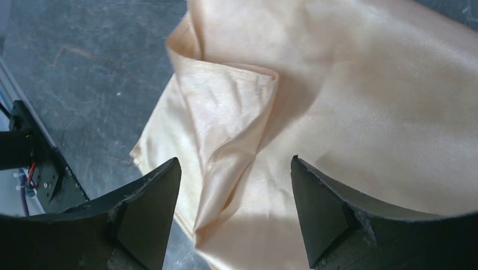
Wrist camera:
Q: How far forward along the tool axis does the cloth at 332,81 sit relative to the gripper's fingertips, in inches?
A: 1.9 inches.
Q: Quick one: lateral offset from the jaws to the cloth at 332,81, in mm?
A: 65 millimeters right.
